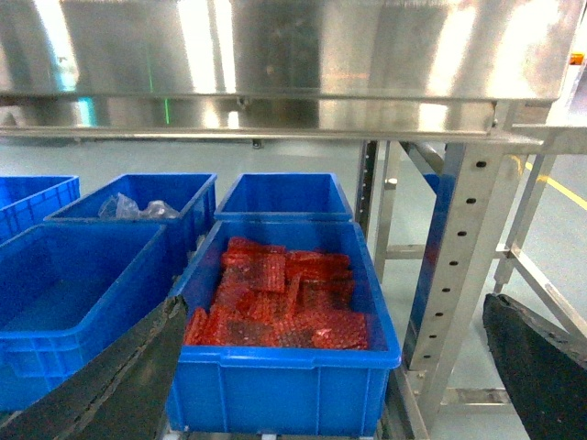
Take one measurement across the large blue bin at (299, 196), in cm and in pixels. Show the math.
Actual size ≈ 34.1 cm
Opposite edges: (225, 196), (345, 197)
Apparent size = √((345 - 225)² + (197 - 196)²) = 120 px
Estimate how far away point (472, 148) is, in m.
0.427
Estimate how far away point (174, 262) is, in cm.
94.7
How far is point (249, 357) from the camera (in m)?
0.472
